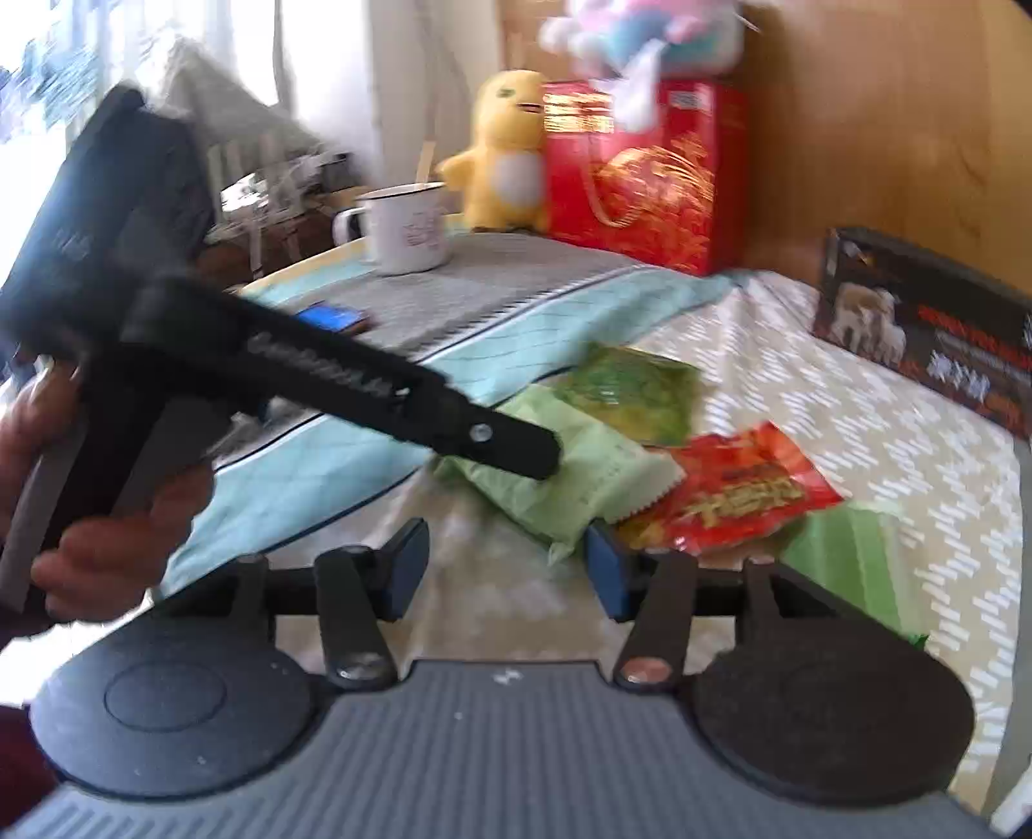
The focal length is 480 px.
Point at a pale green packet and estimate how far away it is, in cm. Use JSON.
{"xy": [607, 479], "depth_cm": 15.9}
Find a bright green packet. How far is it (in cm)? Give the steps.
Position in the image: (643, 394)
Edge pixels: (565, 377), (691, 410)
Apparent size = sqrt((691 - 565)^2 + (410 - 377)^2) = 130 px
Physical size: about 6.7 cm
Distance = focal length * physical size / apparent size = 480 * 6.7 / 130 = 24.7 cm
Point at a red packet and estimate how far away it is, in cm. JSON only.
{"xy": [747, 485], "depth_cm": 16.1}
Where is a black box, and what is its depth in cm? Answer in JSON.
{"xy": [904, 307], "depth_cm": 23.1}
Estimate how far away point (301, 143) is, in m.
0.67
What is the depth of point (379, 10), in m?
0.54
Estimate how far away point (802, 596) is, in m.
0.07
